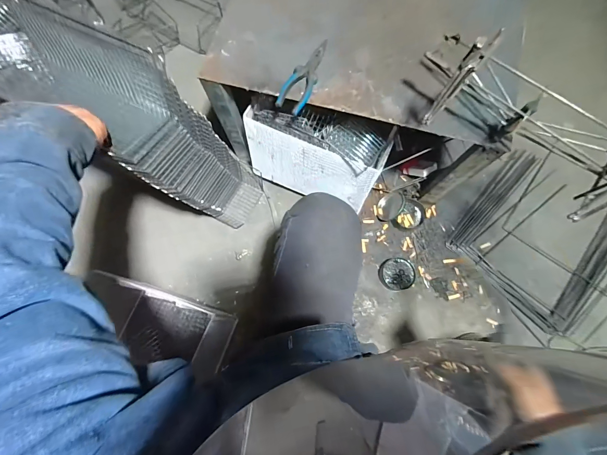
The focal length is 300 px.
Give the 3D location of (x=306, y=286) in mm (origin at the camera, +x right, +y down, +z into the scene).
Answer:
(5, 88, 443)

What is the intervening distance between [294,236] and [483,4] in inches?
27.31

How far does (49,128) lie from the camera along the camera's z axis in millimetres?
338

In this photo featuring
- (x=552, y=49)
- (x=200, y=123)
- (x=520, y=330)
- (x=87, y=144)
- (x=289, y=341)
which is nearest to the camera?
(x=289, y=341)

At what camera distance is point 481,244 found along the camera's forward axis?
3.001 ft

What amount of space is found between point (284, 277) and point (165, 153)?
1.211 feet

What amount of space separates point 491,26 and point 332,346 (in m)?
0.751

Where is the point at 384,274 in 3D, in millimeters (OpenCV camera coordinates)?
(235, 138, 869)

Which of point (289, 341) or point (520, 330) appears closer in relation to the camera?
point (289, 341)

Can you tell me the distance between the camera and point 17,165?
28.6cm

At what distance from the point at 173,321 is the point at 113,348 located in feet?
2.272

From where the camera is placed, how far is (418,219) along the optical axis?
0.938m

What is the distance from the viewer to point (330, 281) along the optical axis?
44.1cm

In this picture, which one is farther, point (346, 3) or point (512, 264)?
point (512, 264)

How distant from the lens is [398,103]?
0.612 meters

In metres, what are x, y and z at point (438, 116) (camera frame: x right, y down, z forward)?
(0.271, -0.222, 0.598)

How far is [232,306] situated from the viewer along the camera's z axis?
0.870 m

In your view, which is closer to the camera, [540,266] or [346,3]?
[346,3]

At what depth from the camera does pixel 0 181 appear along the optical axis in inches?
10.78

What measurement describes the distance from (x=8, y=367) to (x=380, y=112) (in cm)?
63.4

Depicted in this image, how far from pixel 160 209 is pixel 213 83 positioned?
473 mm

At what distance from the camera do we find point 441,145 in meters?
1.014

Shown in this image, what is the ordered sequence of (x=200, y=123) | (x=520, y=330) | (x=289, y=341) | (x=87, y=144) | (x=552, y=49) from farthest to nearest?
(x=552, y=49) > (x=520, y=330) > (x=200, y=123) > (x=87, y=144) > (x=289, y=341)
